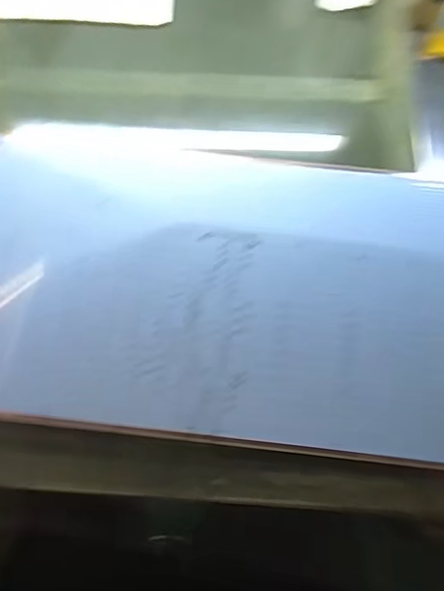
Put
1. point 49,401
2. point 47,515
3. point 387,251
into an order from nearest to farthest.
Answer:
point 49,401 → point 387,251 → point 47,515

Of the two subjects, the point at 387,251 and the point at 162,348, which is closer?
the point at 162,348

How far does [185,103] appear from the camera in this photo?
506 millimetres

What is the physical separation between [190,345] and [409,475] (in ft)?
0.650

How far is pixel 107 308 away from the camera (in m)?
0.383

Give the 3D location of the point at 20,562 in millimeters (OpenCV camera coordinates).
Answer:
(-248, 333, 509)

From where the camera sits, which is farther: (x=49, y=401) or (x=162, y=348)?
(x=162, y=348)

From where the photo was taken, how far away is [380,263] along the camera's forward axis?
44.5 centimetres

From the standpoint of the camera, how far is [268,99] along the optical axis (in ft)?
1.683

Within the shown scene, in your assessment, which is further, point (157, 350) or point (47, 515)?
point (47, 515)

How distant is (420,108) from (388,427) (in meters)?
0.327

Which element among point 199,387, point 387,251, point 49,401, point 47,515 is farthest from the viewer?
point 47,515

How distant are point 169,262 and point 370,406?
8.03 inches

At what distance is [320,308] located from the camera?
0.423 metres

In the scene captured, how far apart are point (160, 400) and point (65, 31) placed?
1.326 ft

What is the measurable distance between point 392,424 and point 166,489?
0.611ft

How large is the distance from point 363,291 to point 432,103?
0.225 m

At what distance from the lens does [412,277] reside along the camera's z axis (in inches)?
17.19

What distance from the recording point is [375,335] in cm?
41.5

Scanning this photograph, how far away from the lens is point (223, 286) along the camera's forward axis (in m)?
0.412

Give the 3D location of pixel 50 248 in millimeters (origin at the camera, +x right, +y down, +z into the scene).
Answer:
(-141, -35, 367)

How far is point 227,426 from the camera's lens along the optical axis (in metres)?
0.365

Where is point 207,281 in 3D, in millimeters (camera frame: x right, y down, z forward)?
(-16, -7, 411)
